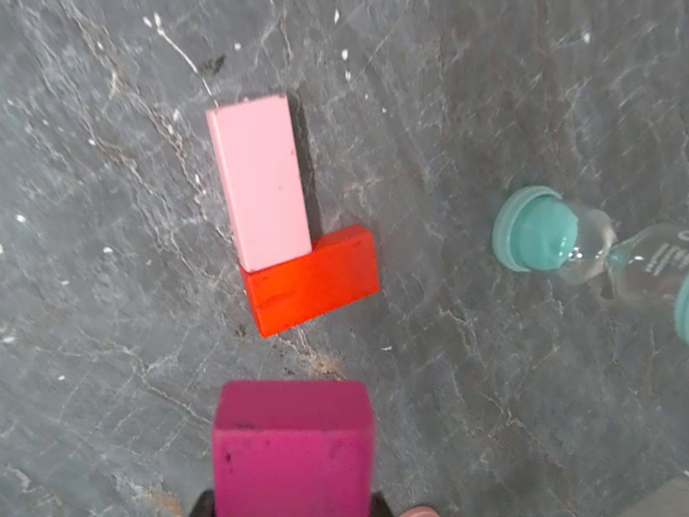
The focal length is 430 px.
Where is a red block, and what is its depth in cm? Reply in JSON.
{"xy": [311, 282], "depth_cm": 18.5}
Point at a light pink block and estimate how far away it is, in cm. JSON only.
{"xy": [260, 184], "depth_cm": 16.6}
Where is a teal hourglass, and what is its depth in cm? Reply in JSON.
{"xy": [637, 269], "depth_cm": 17.0}
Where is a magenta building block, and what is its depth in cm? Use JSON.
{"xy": [290, 449], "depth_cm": 7.4}
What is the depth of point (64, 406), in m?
0.18
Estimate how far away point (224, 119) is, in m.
0.15
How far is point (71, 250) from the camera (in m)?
0.17
